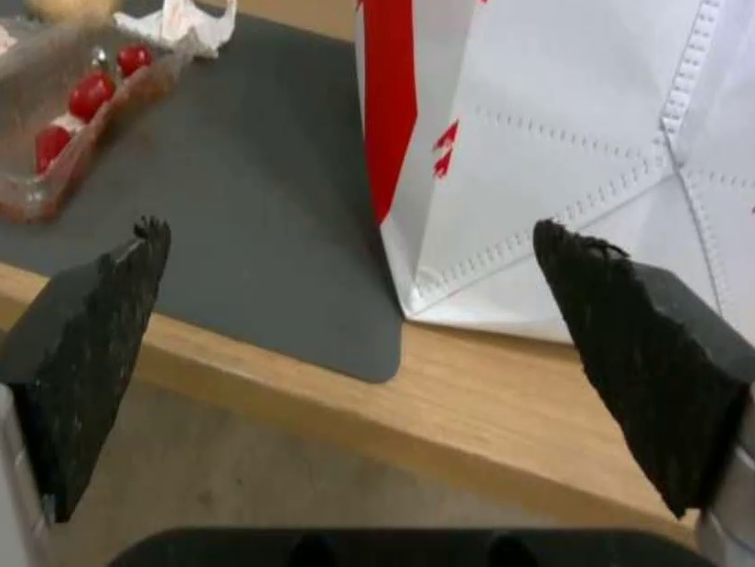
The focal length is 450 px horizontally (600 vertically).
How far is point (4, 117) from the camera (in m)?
0.301
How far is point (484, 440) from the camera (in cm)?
21.6
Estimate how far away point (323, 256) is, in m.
0.278
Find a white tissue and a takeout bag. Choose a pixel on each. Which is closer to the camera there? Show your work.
White tissue: at (180, 18), depth ≈ 44.0 cm
Takeout bag: at (555, 57), depth ≈ 19.3 cm
Depths: 19.3 < 44.0
Closer to the camera: takeout bag
